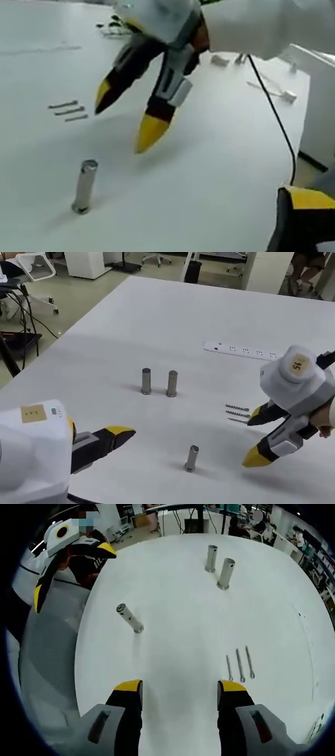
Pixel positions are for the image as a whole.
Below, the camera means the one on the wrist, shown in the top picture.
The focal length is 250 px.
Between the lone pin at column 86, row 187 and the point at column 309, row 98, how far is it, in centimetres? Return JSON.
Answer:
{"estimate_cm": 242.9}
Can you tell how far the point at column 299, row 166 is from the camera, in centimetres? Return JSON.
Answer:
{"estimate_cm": 217.4}
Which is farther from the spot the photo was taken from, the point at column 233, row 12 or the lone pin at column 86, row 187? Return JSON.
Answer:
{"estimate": "point at column 233, row 12"}
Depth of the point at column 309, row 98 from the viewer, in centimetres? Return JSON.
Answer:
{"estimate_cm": 214.2}
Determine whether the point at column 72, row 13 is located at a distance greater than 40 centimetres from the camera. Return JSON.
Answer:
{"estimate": true}
